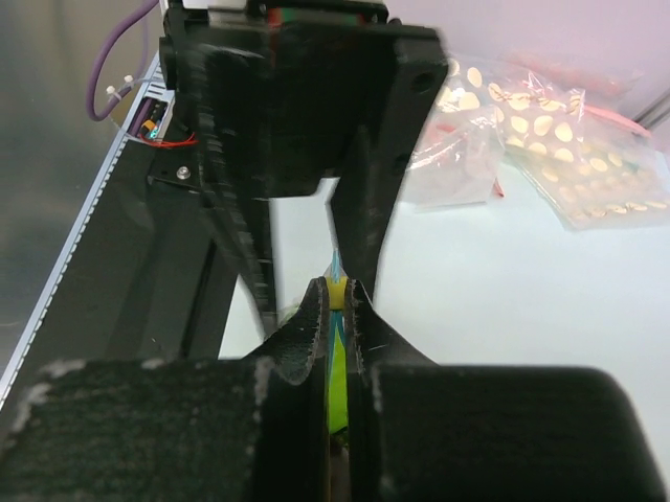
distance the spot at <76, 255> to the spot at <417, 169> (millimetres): 404
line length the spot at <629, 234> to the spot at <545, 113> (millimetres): 239
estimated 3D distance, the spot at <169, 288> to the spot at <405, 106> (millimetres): 341
